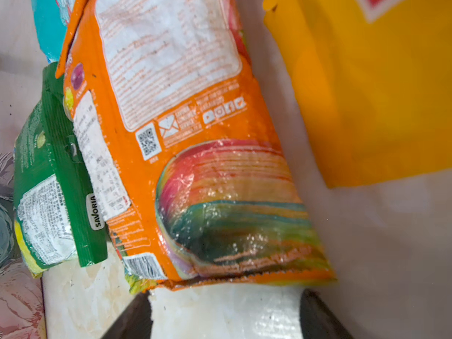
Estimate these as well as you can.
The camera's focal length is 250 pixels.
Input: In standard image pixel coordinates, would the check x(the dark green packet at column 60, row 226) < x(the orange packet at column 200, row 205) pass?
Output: Yes
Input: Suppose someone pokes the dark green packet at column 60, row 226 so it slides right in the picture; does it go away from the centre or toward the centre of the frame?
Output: Toward the centre
